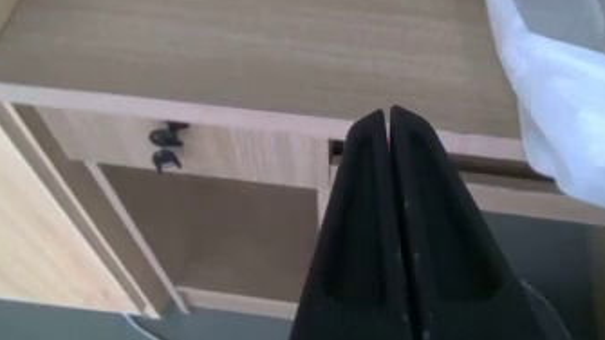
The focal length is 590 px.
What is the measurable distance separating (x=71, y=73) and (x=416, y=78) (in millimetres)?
318

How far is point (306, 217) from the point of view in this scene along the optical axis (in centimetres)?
114.2

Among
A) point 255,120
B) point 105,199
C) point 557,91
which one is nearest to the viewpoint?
point 557,91

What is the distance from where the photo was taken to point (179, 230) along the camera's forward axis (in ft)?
3.441

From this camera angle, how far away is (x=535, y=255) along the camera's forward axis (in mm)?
1218

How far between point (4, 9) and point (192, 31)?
187mm

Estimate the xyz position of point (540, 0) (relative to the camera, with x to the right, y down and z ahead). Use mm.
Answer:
(231, -164, 564)

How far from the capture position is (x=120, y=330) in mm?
1166

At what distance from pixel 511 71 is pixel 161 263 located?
0.684 metres

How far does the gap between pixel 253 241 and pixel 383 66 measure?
63.5 cm

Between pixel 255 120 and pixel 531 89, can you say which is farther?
pixel 255 120

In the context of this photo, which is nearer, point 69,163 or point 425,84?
point 425,84

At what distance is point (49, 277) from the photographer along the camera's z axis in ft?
3.222

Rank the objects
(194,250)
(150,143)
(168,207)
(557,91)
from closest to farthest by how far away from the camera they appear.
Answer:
(557,91), (150,143), (168,207), (194,250)

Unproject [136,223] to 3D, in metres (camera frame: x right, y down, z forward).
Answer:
(-0.238, 0.076, 0.864)

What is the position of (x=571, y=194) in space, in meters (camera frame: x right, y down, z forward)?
(0.214, 0.020, 0.467)

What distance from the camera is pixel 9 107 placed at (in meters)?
0.617

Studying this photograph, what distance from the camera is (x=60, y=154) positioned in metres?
0.706

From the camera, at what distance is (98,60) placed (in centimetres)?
56.2

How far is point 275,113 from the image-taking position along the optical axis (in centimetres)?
52.5

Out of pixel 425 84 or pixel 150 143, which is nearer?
pixel 425 84

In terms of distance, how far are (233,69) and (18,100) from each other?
20.9cm

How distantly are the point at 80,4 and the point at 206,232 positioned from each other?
1.964 feet
